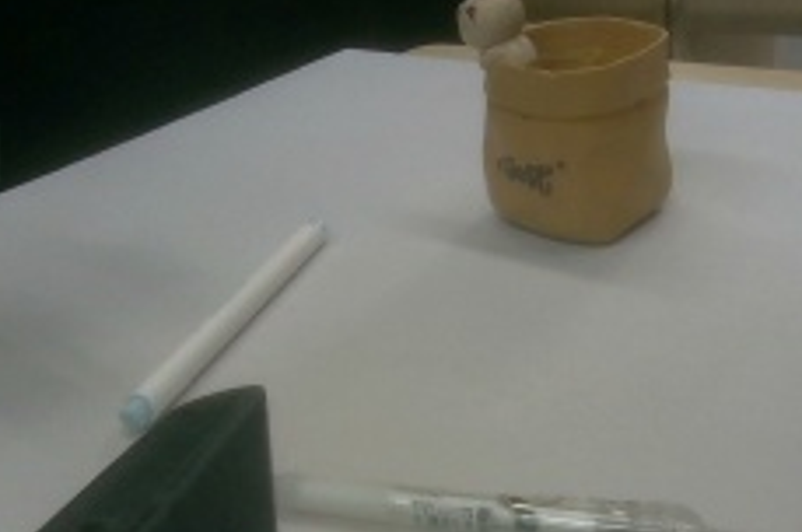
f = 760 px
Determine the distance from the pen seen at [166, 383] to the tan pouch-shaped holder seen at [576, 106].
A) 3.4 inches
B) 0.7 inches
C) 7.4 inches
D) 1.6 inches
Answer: C) 7.4 inches
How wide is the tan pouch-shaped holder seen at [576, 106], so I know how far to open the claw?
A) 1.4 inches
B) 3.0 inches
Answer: B) 3.0 inches
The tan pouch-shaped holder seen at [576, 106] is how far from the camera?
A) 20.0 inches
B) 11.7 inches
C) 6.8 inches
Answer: B) 11.7 inches
